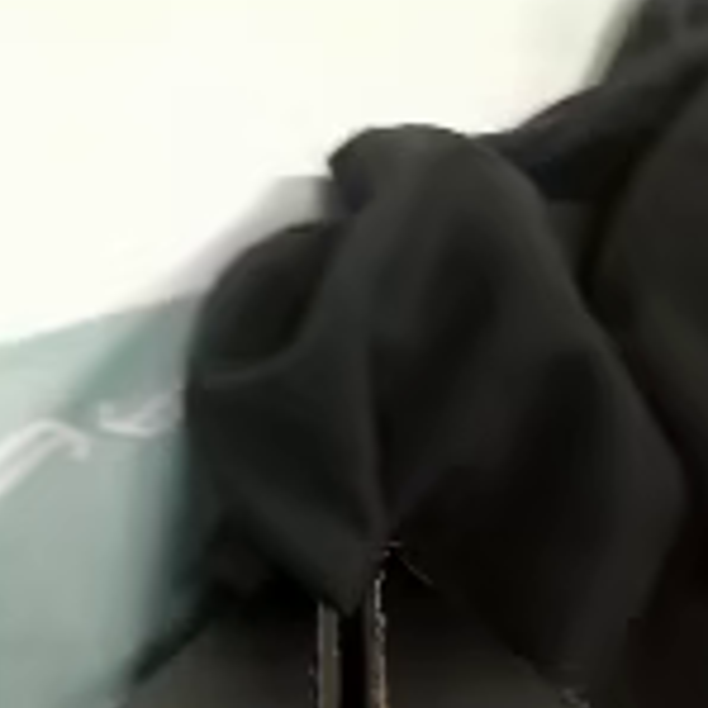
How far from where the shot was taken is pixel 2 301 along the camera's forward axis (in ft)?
0.51

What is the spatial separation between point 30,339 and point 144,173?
0.03 meters

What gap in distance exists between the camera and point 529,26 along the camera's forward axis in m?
0.26

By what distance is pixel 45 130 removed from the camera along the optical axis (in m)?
0.15

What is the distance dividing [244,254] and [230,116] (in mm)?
25

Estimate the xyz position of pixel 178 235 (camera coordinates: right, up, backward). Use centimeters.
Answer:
(-2.8, 1.9, -18.3)

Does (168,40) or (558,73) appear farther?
(558,73)

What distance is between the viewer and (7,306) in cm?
15.7

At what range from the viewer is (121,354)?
18.0 cm

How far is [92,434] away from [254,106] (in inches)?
2.35

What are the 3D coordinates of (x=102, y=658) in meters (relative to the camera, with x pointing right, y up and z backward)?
(-0.044, -0.053, -0.195)

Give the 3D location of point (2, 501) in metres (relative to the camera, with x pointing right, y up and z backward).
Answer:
(-0.051, -0.022, -0.167)

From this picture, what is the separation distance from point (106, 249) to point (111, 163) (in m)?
0.01

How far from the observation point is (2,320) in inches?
6.20

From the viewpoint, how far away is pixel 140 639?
0.20 metres

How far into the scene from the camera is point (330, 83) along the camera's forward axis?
20.5 cm

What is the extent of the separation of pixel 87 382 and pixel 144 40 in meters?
0.05

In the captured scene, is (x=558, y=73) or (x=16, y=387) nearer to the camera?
(x=16, y=387)

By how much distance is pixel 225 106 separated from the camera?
0.603 ft

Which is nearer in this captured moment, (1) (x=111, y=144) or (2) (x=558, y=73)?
(1) (x=111, y=144)

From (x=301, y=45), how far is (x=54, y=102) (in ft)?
0.18
